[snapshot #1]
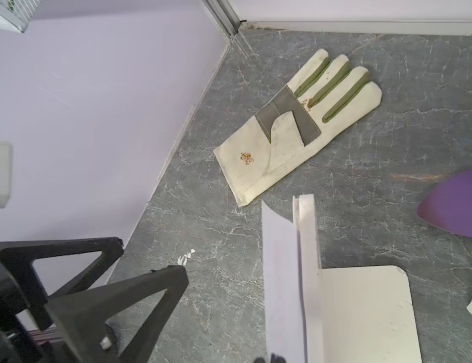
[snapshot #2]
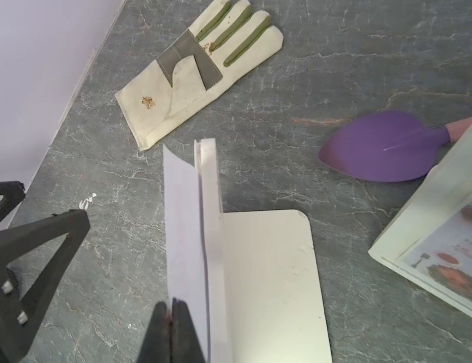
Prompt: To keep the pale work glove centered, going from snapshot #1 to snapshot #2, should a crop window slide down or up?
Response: up

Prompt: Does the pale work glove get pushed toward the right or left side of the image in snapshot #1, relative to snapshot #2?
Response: right

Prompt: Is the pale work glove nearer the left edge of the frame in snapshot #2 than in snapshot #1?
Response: yes

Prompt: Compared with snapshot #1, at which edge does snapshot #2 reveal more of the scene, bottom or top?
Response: bottom

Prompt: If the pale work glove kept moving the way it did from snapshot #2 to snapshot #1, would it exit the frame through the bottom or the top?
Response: the bottom

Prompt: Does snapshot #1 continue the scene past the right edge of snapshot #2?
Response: no

